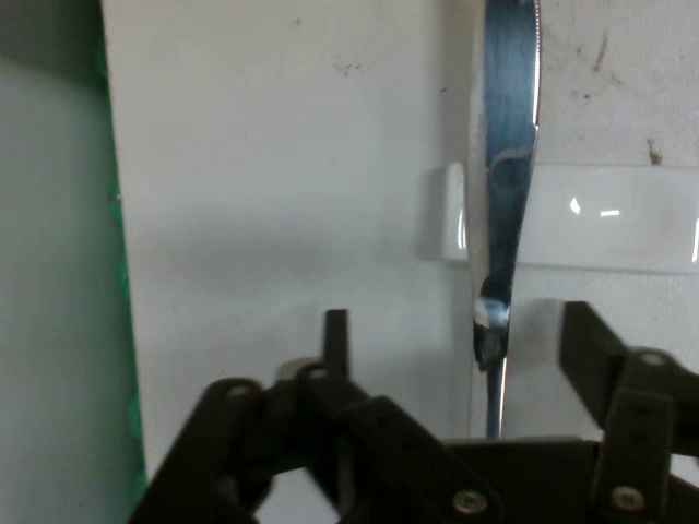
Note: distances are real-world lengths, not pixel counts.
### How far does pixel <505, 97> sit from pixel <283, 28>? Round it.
About 8 cm.

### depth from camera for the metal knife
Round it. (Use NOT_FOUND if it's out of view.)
Its depth is about 20 cm.

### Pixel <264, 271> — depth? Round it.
Pixel <264, 271> sits about 23 cm away.

